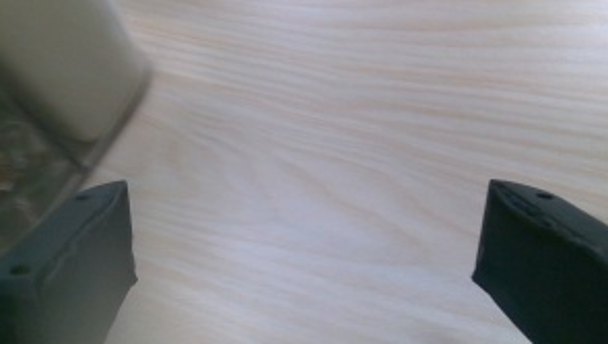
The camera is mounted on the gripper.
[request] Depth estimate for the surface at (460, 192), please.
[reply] Approx. 0.170 meters.
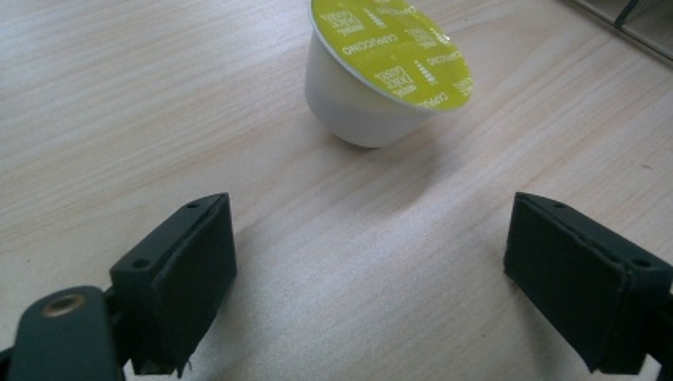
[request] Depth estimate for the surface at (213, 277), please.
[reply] Approx. 0.078 meters.
